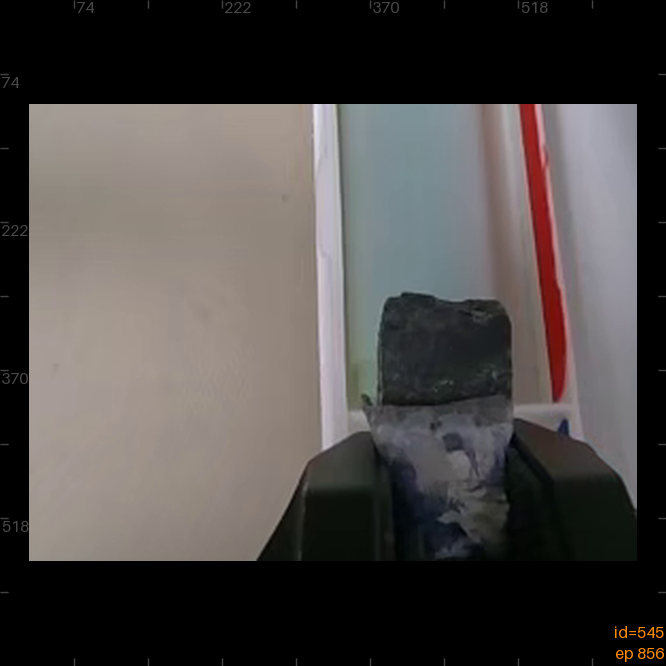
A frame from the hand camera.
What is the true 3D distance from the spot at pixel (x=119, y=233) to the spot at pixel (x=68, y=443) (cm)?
4.3
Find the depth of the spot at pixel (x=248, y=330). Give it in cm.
16.1
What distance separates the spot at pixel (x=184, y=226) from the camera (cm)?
16.8
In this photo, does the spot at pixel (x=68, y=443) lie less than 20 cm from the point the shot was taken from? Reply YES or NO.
YES
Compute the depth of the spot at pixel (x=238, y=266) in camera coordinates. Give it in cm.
16.5
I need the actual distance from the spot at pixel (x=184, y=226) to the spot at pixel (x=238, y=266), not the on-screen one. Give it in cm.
1.4
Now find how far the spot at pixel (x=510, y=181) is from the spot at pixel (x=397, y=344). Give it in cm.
8.1
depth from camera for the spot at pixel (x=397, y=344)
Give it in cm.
9.1
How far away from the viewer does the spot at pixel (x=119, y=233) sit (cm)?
16.8
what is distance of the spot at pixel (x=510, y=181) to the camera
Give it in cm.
16.0
